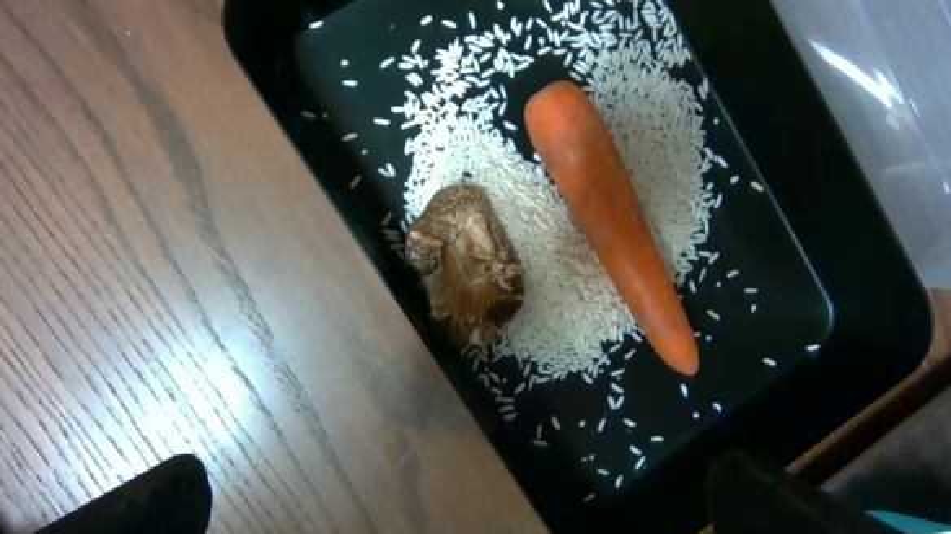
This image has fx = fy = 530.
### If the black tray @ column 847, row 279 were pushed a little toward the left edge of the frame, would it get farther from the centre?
No

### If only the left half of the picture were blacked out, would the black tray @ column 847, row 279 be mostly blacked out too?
No

